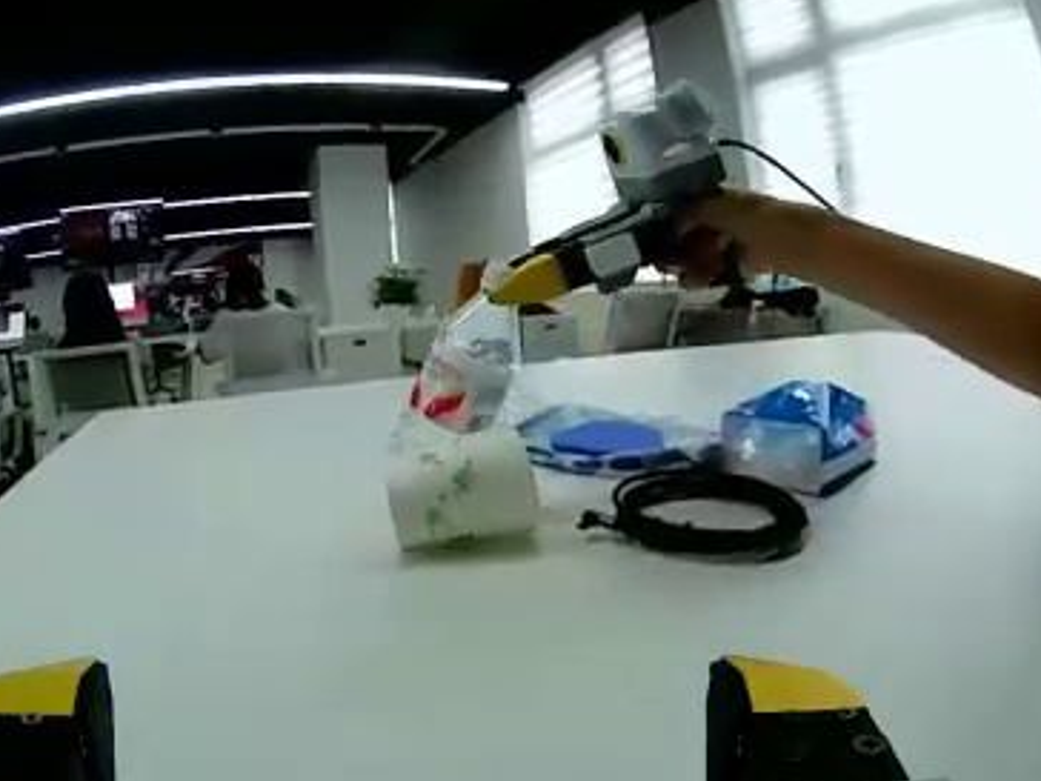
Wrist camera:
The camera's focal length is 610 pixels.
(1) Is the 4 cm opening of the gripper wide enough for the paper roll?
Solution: No.
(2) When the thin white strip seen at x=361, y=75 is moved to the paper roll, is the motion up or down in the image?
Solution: Down.
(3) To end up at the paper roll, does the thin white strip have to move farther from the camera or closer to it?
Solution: Closer.
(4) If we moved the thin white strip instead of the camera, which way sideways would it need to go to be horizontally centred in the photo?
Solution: Right.
